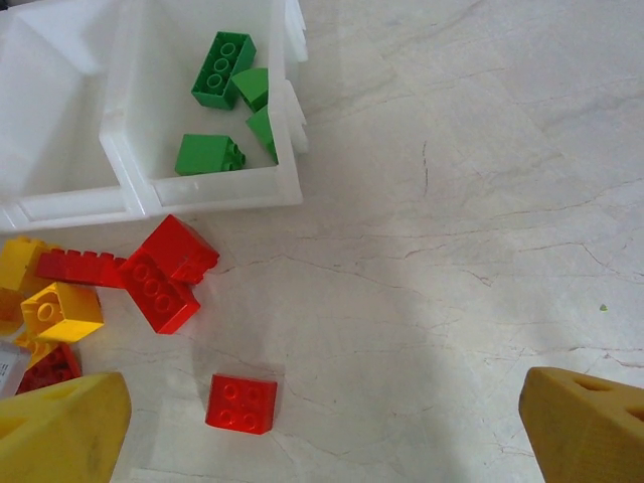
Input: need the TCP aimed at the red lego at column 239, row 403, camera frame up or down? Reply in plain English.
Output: Down.
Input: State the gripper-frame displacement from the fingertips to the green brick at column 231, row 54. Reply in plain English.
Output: Approximately 75 millimeters left, 68 millimeters up and 301 millimeters forward.
